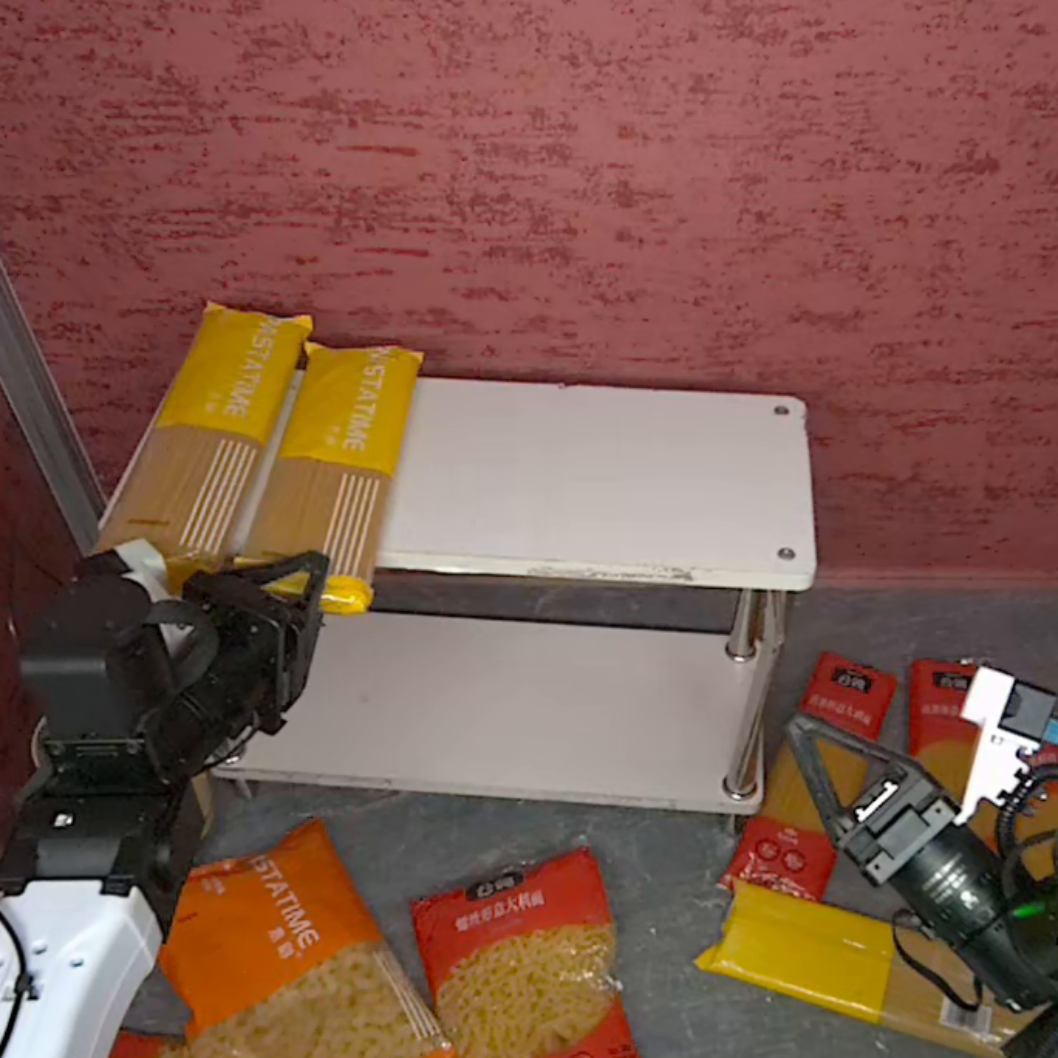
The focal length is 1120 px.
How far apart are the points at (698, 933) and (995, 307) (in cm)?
61.6
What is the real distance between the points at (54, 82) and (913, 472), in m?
0.829
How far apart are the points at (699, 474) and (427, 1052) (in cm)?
49.2
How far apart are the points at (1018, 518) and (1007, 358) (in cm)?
20.8
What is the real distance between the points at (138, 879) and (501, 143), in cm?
64.5
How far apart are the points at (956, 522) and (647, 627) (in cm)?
35.3
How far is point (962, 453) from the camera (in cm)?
113.0
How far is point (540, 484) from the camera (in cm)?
82.0
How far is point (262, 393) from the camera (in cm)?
85.8
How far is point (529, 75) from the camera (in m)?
0.845
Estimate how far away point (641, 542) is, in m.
0.781
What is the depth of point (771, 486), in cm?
81.8
